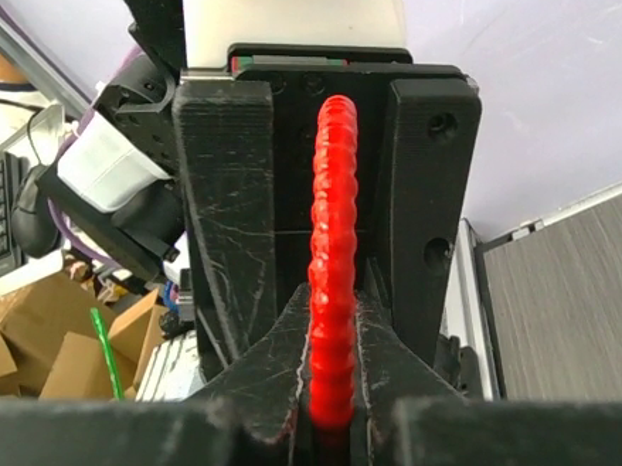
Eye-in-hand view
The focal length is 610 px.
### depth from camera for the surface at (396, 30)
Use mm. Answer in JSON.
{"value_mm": 162}

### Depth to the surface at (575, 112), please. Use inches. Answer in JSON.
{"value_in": 27.0}

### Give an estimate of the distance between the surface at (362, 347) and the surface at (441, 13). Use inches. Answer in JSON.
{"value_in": 23.7}

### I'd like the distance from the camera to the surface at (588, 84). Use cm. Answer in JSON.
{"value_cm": 66.3}

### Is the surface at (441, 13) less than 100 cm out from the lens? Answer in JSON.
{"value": true}

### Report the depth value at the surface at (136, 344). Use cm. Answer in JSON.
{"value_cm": 121.2}

